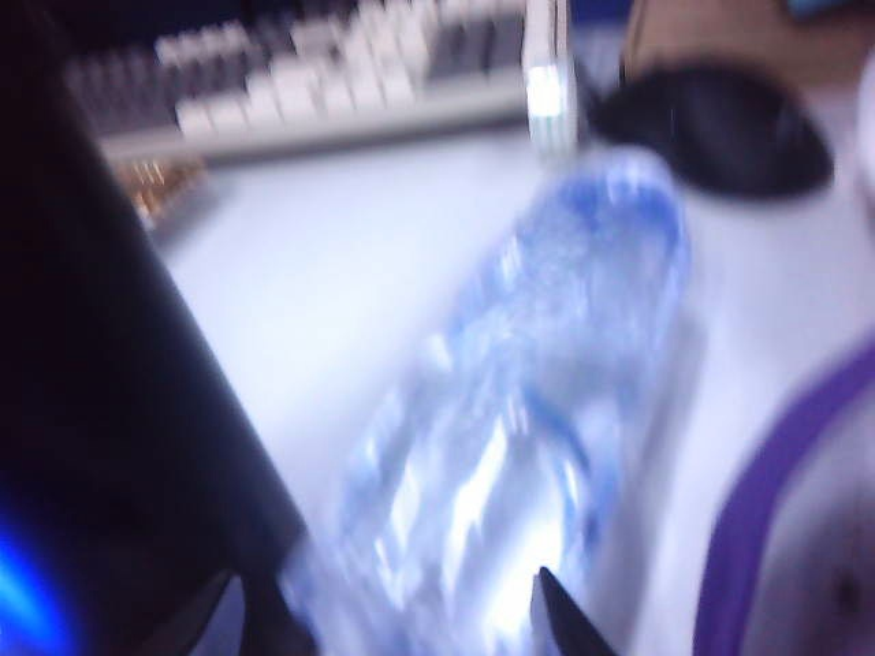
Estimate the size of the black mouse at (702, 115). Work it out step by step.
Physical size: about 9.8 cm
Endpoints: (636, 80), (825, 181)
Apparent size = sqrt((825 - 636)^2 + (181 - 80)^2) = 214 px
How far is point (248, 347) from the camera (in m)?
0.26
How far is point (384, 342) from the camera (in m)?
0.24
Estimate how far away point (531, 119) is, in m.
0.32
